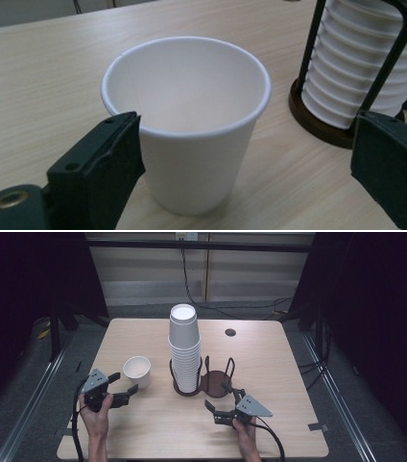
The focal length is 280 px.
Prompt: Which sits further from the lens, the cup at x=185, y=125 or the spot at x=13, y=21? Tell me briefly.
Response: The spot at x=13, y=21 is the farther one.

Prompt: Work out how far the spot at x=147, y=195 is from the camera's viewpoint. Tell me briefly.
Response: 204 millimeters.

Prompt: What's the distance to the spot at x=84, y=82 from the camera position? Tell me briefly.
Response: It's 298 millimeters away.

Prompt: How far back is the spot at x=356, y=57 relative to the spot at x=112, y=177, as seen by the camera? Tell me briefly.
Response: by 118 millimeters

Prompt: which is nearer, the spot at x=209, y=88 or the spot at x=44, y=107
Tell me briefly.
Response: The nearer one is the spot at x=209, y=88.

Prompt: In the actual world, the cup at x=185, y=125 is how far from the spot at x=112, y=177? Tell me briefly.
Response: approx 133 millimeters

